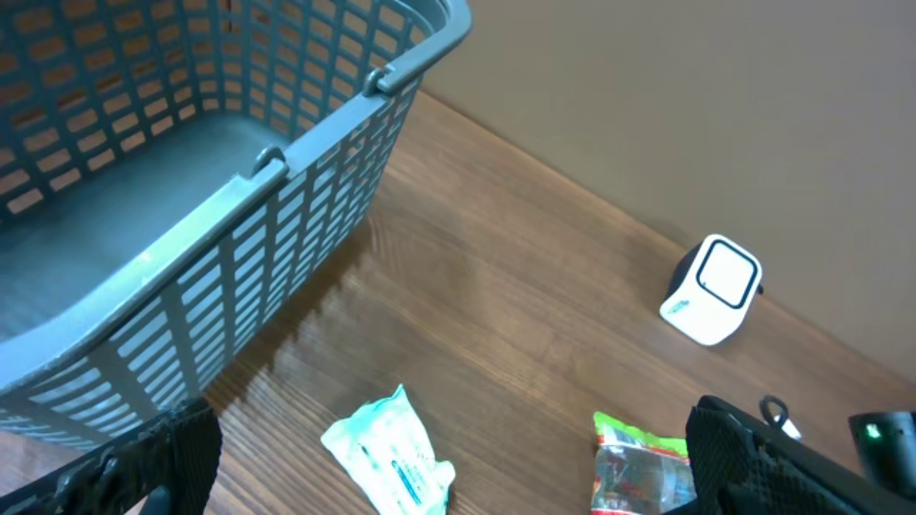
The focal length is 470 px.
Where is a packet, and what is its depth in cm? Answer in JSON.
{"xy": [377, 442], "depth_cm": 40.4}
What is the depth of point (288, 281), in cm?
39.6
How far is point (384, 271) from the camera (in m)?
0.540
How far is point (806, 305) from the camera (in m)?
0.713
